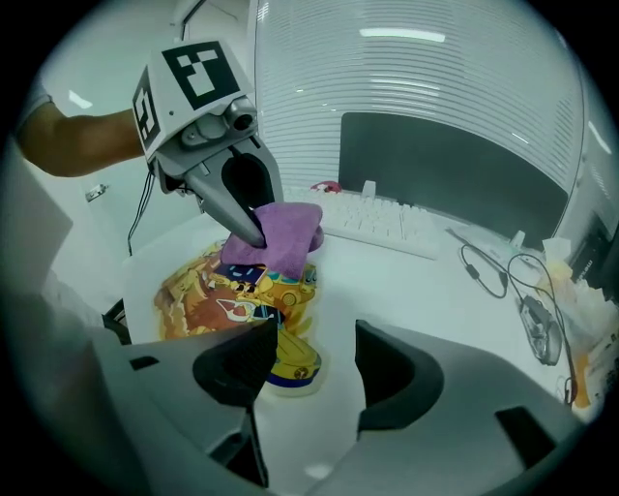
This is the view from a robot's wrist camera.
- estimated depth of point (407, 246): 0.207 m.
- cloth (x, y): (280, 232)
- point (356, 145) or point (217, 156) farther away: Point (356, 145).
